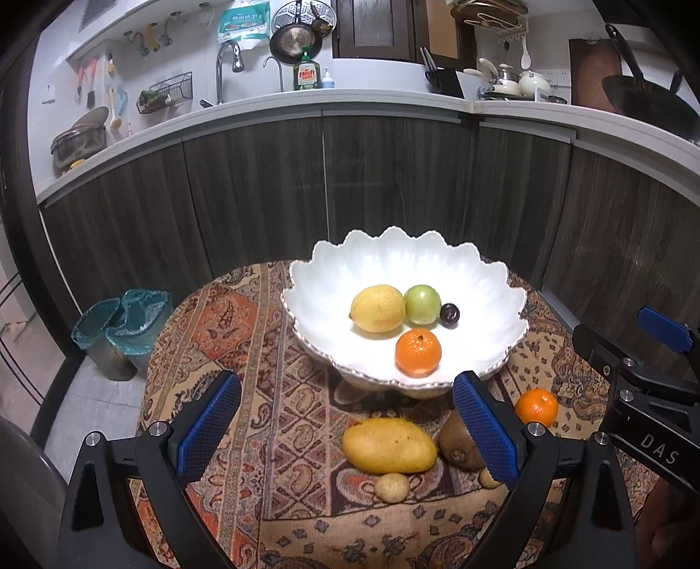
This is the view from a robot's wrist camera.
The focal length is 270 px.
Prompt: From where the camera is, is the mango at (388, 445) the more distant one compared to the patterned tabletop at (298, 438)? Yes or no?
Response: no

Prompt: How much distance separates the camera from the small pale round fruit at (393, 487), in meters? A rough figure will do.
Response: About 0.16 meters.

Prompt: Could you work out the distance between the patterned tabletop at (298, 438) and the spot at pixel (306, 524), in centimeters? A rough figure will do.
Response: I'd say 8 centimeters.

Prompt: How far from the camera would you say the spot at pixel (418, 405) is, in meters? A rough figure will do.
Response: The camera is 0.24 meters from the spot at pixel (418, 405).

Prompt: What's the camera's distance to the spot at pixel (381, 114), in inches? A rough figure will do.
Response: Estimated at 23 inches.

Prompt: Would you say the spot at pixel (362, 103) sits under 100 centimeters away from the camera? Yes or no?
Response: yes

